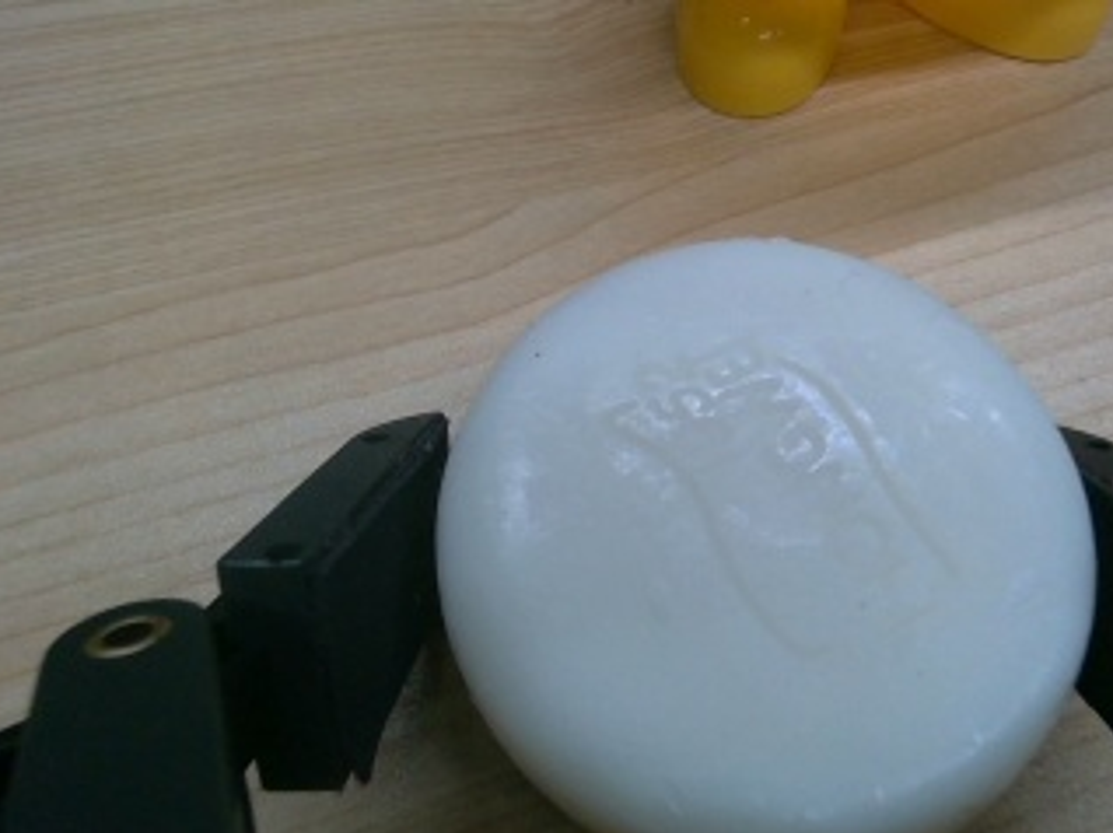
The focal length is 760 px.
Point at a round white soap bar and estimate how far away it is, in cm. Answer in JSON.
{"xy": [768, 551], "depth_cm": 6.7}
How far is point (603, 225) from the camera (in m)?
0.131
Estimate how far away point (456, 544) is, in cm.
7.1
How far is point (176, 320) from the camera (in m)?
0.122
